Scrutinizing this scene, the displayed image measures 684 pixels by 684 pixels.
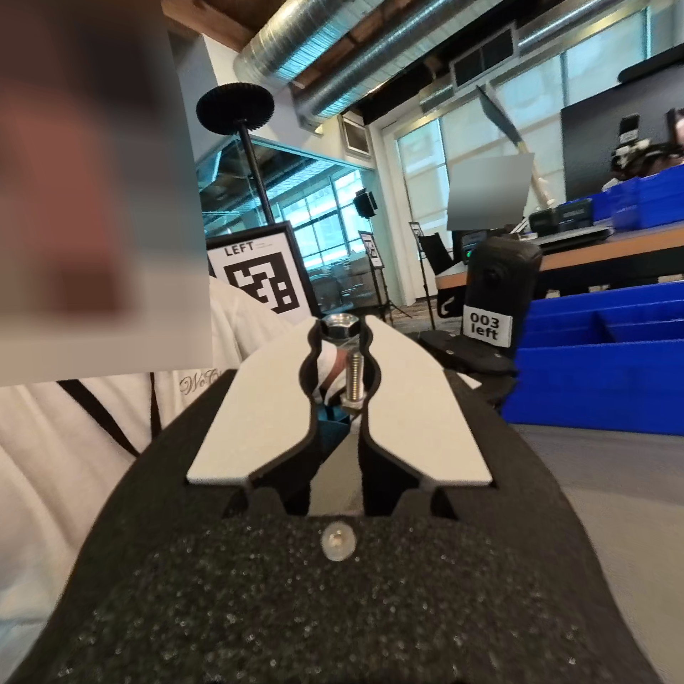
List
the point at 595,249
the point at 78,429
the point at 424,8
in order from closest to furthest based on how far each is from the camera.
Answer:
the point at 78,429
the point at 595,249
the point at 424,8

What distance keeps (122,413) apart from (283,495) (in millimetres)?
392

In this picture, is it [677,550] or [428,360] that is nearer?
[428,360]

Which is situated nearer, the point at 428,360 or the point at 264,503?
the point at 264,503

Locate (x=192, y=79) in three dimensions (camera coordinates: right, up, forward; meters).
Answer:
(-1.386, 2.430, 2.661)

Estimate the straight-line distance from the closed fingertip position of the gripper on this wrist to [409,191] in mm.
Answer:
5321

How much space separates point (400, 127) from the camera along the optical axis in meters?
4.269

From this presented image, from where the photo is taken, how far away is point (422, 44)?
8.595ft

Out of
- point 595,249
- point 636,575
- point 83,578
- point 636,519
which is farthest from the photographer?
point 595,249

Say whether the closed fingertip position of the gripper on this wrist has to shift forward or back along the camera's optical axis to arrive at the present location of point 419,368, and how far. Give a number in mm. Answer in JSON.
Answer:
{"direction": "back", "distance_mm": 48}

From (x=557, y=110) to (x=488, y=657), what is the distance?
5.338 metres

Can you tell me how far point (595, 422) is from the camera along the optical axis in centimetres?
30.3

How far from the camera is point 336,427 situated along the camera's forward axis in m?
0.519

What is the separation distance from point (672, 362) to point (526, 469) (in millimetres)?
304

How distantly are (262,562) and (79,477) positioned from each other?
0.400m

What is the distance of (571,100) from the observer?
351.0 centimetres

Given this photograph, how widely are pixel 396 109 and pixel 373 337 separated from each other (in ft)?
17.175

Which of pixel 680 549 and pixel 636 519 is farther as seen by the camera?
pixel 636 519

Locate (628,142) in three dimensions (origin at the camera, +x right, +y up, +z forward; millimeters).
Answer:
(761, 529, 762)

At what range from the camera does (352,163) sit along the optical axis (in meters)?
4.176

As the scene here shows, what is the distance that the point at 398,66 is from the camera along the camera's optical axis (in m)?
2.825

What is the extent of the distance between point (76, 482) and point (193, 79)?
3644 millimetres

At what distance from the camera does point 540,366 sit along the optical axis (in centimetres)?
30.2

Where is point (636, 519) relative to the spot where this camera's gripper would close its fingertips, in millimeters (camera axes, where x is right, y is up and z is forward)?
(219, -142, 70)

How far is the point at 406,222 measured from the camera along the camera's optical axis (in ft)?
15.782

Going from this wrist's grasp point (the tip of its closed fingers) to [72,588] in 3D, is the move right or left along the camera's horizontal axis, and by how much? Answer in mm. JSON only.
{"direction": "left", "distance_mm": 44}

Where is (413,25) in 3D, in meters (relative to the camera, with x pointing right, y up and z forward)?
(0.614, 2.739, 2.481)
